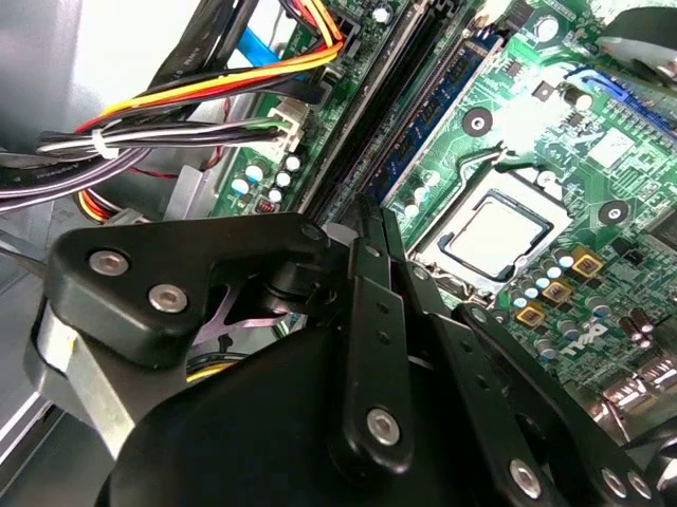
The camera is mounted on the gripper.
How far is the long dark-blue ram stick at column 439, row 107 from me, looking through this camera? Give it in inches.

6.5 in

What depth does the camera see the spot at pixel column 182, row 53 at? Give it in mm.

115 mm

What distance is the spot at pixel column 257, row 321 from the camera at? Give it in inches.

4.6 in

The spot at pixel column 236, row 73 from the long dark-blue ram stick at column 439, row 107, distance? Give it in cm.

8.2 cm

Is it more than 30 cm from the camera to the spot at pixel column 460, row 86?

No

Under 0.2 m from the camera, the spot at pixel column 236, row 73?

Yes

